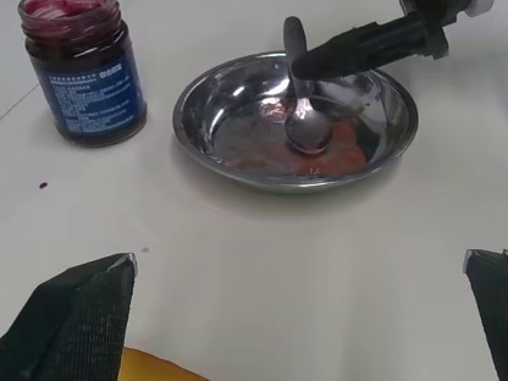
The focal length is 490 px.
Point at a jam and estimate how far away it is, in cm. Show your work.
Location: (79, 48)
Endpoints: (37, 75), (132, 53)
Apparent size = √((132 − 37)² + (75 − 53)²) = 98 px
Real size ≈ 5.3 cm
Distance from the camera = focal length × real size ÷ apparent size = 490 × 5.3 ÷ 98 = 26.5 cm
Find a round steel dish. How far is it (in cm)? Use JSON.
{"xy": [231, 112], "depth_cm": 30.7}
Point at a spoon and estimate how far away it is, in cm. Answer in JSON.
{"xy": [307, 127], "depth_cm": 29.6}
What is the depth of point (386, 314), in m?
0.21
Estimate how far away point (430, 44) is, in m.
0.27
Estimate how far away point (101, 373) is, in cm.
8.2
